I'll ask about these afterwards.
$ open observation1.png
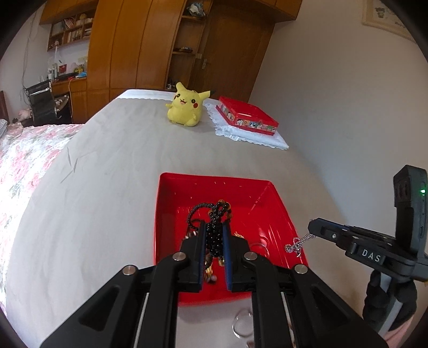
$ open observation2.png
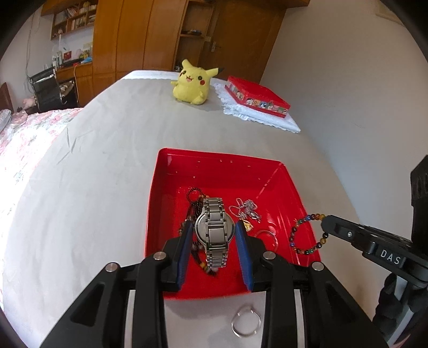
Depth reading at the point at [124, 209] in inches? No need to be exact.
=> 10
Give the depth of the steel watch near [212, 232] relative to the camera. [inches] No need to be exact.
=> 5
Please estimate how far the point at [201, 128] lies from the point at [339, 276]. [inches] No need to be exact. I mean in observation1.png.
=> 27
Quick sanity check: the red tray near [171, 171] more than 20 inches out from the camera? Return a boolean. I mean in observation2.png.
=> false
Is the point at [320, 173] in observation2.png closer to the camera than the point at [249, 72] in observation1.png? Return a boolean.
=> true
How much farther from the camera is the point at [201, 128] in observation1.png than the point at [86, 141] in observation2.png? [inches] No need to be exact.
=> 12
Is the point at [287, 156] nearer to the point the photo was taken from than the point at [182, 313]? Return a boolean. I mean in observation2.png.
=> false
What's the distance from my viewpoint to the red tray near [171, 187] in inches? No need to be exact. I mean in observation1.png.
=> 13
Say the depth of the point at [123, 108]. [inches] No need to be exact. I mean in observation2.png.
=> 18
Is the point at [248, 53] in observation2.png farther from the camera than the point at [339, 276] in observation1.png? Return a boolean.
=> true
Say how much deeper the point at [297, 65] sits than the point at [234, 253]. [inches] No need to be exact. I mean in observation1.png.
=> 47
